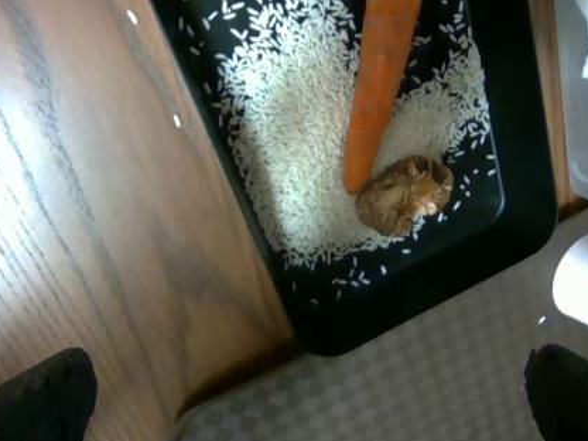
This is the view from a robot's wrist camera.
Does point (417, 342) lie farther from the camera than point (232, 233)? yes
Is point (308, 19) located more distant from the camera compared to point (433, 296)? no
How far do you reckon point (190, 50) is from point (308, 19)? A straight line from point (190, 50) to point (308, 19) would be 6.6 centimetres long.
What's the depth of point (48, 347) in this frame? The camera sees point (48, 347) at a depth of 27.1 centimetres.
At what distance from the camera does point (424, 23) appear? Point (424, 23) lies at roughly 26.5 centimetres from the camera.
